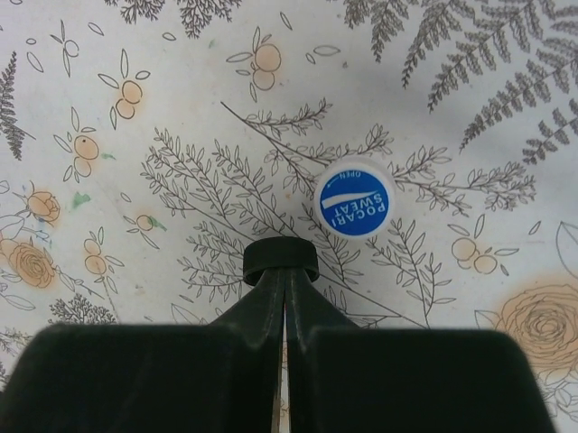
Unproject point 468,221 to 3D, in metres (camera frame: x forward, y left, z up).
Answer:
(0.135, -0.068, 0.000)

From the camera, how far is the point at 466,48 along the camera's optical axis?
0.385 ft

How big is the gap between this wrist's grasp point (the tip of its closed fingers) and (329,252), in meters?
0.019

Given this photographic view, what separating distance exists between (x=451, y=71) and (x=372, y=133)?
33 mm

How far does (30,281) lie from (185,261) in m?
0.102

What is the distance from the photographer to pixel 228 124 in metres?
0.144

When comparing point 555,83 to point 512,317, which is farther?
point 512,317

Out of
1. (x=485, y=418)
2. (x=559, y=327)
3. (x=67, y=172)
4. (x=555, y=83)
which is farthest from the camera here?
(x=67, y=172)

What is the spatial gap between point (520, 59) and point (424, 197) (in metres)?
0.054

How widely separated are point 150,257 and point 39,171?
69mm

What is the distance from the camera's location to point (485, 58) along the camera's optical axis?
0.384ft

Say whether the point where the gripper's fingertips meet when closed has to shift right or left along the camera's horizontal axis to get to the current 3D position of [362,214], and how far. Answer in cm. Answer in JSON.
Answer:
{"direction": "right", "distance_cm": 2.8}

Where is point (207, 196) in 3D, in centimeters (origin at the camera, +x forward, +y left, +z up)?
(15.6, 3.6, 1.1)

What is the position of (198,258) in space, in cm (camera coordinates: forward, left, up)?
(16.8, 4.3, -1.8)

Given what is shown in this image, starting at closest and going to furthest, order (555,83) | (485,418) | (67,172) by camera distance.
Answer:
(485,418) < (555,83) < (67,172)

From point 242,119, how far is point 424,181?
75 mm

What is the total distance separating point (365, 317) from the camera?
6.22 inches

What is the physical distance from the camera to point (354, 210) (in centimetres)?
12.8

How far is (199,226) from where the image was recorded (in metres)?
0.162

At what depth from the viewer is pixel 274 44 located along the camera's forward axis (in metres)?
0.130

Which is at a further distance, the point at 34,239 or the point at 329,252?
the point at 34,239

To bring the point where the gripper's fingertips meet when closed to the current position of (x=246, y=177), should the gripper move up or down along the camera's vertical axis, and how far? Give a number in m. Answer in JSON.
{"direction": "up", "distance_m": 0.037}

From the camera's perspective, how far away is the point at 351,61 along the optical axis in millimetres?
126

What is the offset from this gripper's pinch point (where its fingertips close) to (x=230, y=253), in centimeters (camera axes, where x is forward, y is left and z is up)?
(1.4, 2.5, 0.4)

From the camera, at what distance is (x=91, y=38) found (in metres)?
0.145

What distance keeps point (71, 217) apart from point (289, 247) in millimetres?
117

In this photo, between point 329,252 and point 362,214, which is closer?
point 362,214
